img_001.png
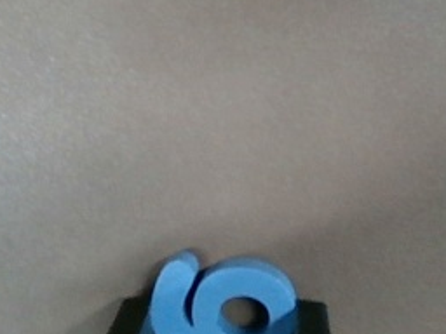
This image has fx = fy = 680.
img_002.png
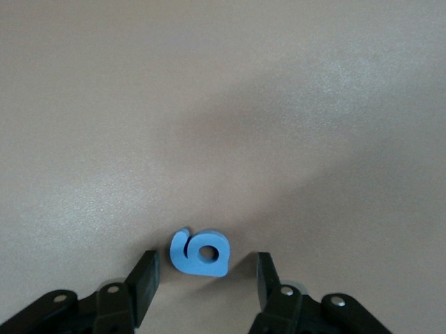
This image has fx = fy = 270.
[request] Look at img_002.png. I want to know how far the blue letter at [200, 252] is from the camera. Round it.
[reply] Approximately 16 cm.
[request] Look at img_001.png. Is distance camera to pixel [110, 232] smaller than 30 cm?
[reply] Yes.
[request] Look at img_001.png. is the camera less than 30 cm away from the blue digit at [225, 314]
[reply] Yes.
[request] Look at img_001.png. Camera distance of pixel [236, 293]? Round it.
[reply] Looks like 15 cm.
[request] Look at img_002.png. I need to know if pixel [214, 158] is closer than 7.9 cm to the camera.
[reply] No.
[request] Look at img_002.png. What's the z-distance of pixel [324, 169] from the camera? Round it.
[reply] Looks like 16 cm.
